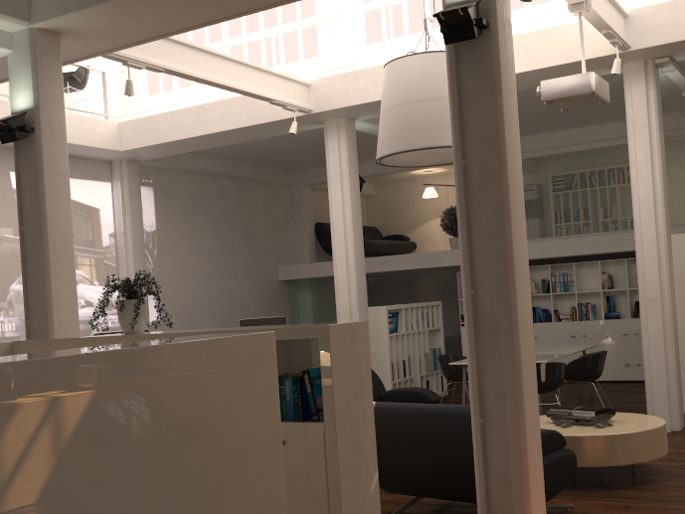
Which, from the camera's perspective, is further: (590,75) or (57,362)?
(590,75)

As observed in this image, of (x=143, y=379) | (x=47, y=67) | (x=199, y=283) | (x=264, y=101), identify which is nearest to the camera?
(x=143, y=379)

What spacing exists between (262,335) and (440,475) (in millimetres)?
3064

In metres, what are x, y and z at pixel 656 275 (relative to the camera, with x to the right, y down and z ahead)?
(4.20, 0.26, 11.90)

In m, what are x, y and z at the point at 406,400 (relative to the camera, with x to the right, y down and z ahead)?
(0.86, 1.94, 11.87)

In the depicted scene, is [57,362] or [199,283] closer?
[57,362]

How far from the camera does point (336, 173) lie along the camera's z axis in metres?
14.3

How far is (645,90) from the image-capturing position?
39.4 ft

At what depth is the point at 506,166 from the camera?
253 inches

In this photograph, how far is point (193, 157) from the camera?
18482 mm

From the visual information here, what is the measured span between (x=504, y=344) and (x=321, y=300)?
1509cm

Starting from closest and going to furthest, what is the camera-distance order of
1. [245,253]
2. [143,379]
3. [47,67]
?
[143,379]
[47,67]
[245,253]

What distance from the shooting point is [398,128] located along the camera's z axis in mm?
9879

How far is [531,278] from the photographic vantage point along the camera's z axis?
63.0ft

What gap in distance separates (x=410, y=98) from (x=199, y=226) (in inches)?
393

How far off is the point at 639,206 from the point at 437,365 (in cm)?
573

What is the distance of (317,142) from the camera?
18.3m

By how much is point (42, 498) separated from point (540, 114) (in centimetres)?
1487

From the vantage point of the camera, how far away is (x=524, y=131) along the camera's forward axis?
740 inches

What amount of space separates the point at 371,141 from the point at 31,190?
1065 centimetres

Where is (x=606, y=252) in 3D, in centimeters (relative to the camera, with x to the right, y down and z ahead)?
(525, -9, 1766)

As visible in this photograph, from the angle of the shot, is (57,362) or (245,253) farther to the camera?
(245,253)

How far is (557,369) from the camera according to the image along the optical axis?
40.3ft
